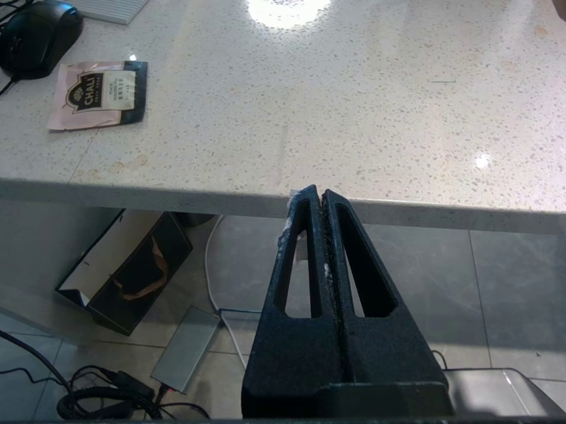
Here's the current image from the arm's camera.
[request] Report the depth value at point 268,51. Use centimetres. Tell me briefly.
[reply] Approximately 44.3 centimetres.
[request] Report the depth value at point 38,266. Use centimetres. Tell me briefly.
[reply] Approximately 86.8 centimetres.
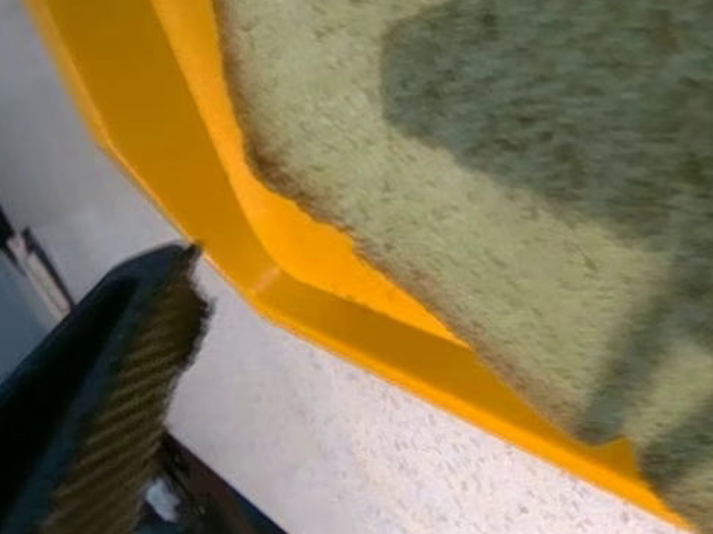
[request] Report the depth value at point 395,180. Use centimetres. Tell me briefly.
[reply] Approximately 14.7 centimetres.
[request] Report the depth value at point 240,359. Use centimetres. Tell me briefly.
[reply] Approximately 42.1 centimetres.
